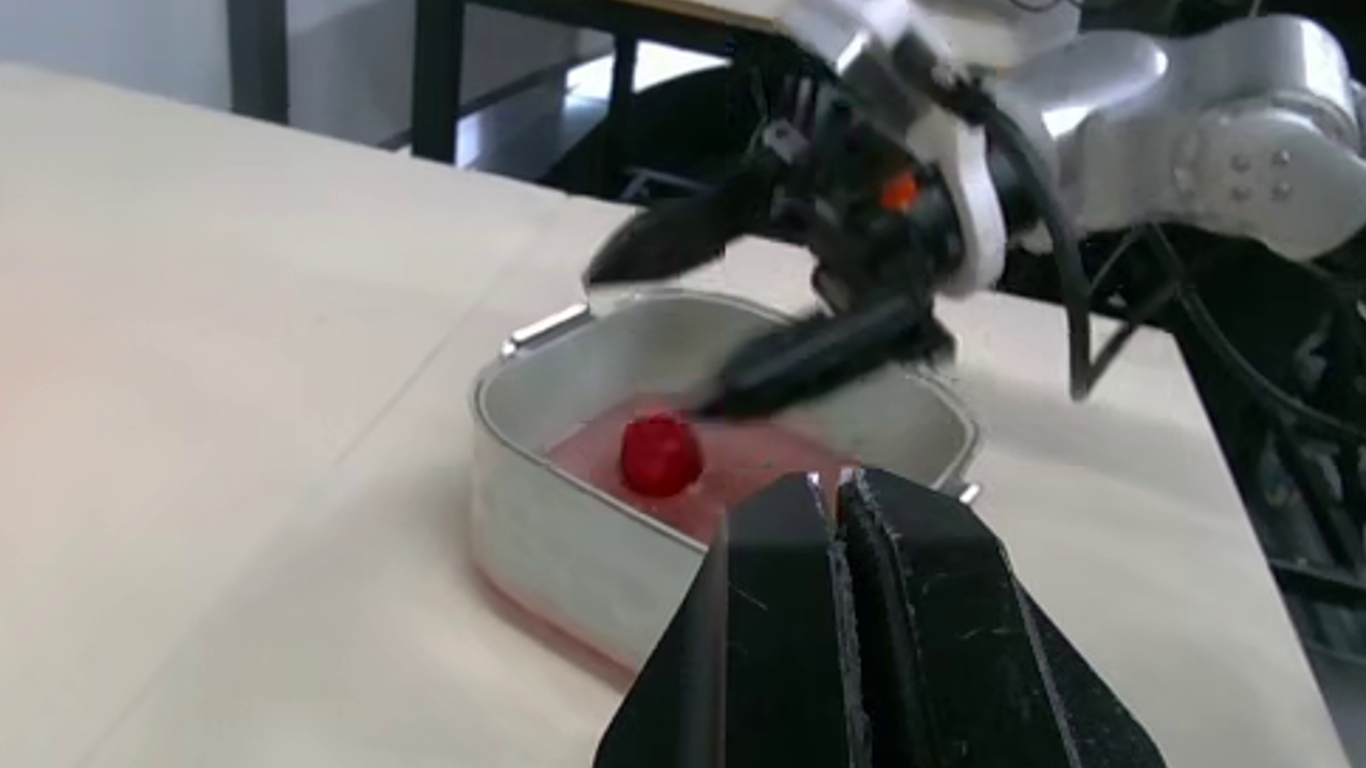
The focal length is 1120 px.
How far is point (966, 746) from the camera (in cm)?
6.2
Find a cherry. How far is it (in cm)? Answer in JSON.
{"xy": [659, 450], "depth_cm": 39.1}
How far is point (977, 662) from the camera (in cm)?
6.6
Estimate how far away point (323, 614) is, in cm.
36.8
